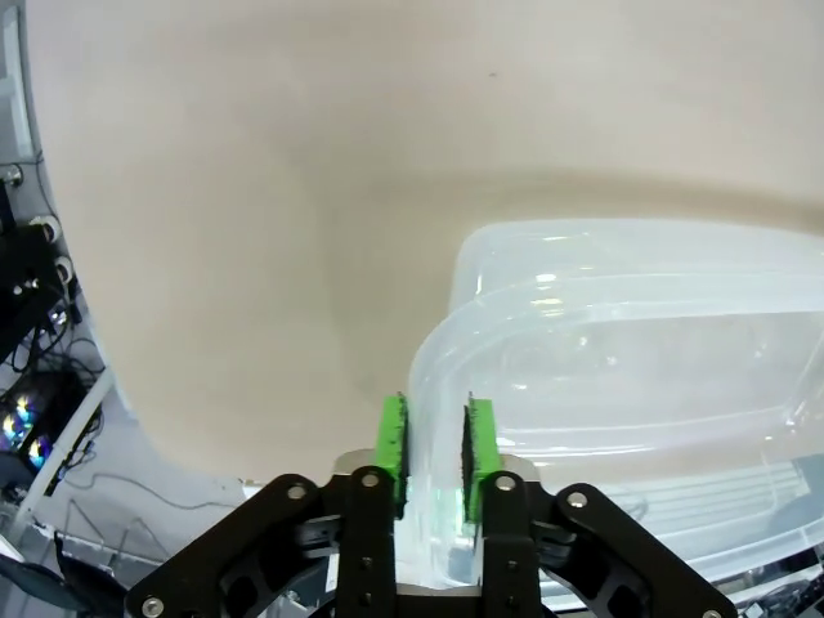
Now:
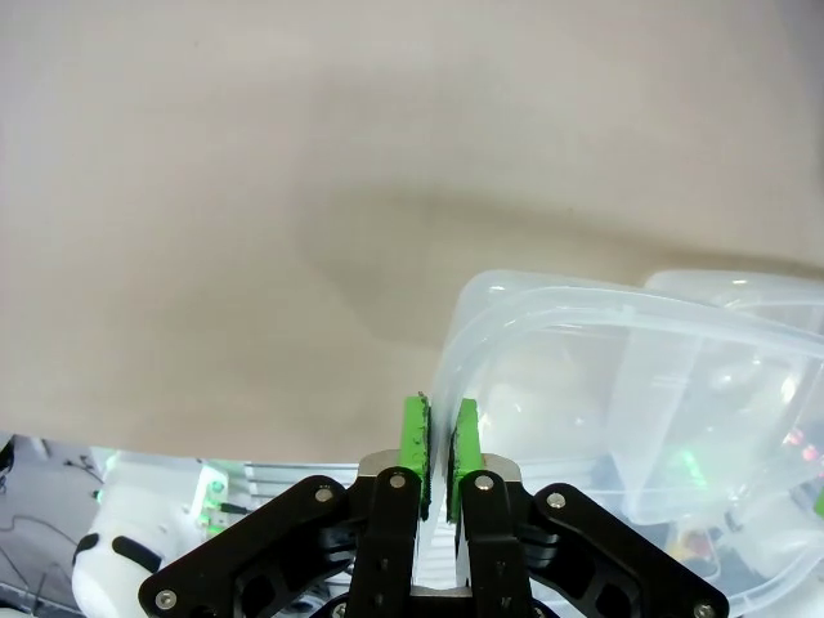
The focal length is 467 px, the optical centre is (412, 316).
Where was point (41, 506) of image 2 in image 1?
[128, 464]
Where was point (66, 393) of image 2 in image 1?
[364, 432]
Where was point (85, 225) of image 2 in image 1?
[497, 193]
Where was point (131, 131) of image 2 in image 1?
[619, 59]
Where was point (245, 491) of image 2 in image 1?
hidden
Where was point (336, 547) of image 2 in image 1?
on the gripper
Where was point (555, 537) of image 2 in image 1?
on the gripper
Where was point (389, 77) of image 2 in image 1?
out of view
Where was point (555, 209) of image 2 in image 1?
out of view
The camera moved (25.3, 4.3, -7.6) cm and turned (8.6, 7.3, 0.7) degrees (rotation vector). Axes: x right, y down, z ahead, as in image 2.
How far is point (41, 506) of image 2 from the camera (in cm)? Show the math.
Match in image 1: (128, 464)
Lens distortion: too large to triangulate
Estimated depth ≈ 159.0 cm
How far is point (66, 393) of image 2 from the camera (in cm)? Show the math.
Match in image 1: (364, 432)
Lens distortion: too large to triangulate
Estimated depth ≈ 34.1 cm
